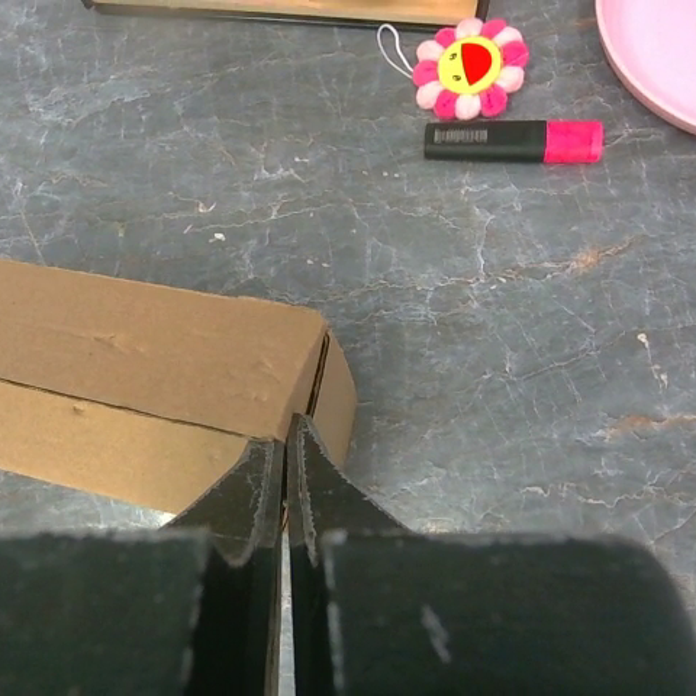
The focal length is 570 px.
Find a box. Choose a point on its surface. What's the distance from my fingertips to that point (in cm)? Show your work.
Where the fingertips would meet: at (287, 428), depth ~ 14.9 cm
Box: at (128, 390), depth ~ 17.0 cm
Forward = object depth - fingertip depth = 17.0 - 14.9 = 2.1 cm
Right of the fingertips ~ -4.8 cm
Down from the fingertips ~ -0.8 cm
Total distance = sqrt(forward**2 + right**2 + down**2) = sqrt(2.1**2 + (-4.8)**2 + (-0.8)**2) = 5.3 cm
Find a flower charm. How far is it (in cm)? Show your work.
Position in the image: (466, 73)
Edges: (413, 69), (522, 69)
Apparent size = 522 - 413 = 109 px
Physical size ~ 6.8 cm
Distance = focal length * physical size / apparent size = 570 * 6.8 / 109 = 35.6 cm
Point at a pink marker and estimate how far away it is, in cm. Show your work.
Position in the image: (482, 141)
Edges: (425, 140), (602, 143)
Apparent size = sqrt((602 - 425)**2 + (143 - 140)**2) = 177 px
Physical size ~ 10.4 cm
Distance = focal length * physical size / apparent size = 570 * 10.4 / 177 = 33.5 cm
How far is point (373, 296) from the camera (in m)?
0.354
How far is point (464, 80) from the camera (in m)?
0.360
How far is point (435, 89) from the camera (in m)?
0.368
